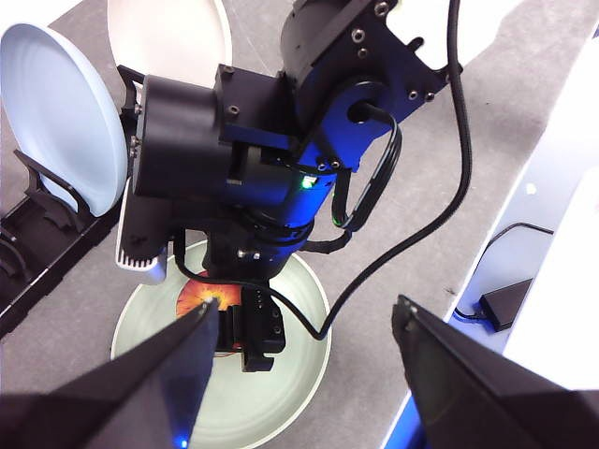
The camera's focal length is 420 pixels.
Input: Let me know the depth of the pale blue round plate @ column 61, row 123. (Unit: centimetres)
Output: Roughly 46.8 centimetres
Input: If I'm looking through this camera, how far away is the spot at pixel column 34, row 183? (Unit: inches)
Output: Roughly 19.0 inches
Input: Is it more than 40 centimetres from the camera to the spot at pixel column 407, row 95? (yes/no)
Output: No
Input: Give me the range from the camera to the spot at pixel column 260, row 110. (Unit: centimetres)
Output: Roughly 21.9 centimetres
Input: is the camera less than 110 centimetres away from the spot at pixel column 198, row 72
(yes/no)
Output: Yes
